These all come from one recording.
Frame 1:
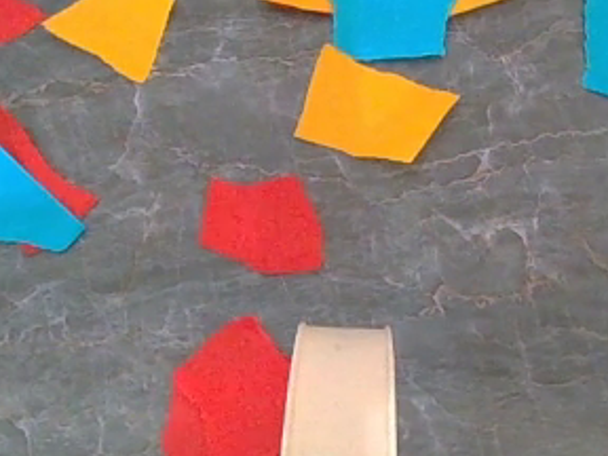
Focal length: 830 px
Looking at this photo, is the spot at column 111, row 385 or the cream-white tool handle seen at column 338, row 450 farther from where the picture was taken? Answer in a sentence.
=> The spot at column 111, row 385 is the more distant one.
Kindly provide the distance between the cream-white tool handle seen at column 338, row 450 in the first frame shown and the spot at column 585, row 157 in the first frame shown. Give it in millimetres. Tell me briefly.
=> About 185 millimeters.
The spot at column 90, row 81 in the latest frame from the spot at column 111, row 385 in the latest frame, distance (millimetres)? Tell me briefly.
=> About 127 millimeters apart.
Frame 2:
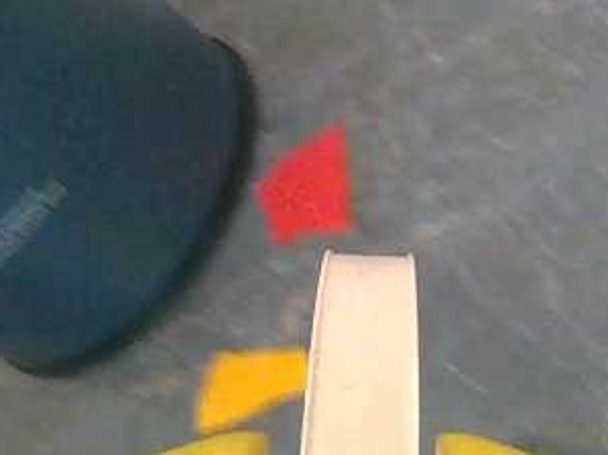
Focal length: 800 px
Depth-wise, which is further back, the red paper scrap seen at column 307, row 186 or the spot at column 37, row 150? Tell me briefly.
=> Probably the red paper scrap seen at column 307, row 186.
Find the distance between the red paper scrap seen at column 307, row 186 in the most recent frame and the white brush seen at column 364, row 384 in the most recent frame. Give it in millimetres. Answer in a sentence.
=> It comes to 259 millimeters.
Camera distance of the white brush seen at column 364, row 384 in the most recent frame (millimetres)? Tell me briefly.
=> Approximately 151 millimeters.
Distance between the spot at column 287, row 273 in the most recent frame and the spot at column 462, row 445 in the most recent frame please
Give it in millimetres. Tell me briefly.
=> Best guess: 300 millimeters.
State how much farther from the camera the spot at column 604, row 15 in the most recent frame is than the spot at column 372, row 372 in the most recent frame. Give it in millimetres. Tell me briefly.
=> Close to 185 millimeters.
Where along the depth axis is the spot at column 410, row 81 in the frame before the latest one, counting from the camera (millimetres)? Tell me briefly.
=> Close to 321 millimeters.
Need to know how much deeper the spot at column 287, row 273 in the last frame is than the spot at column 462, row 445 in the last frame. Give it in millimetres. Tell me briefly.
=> by 298 millimeters
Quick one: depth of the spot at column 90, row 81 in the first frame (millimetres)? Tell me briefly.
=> 335 millimeters or so.
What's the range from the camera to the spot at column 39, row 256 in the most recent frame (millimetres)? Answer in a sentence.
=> It's 372 millimeters away.
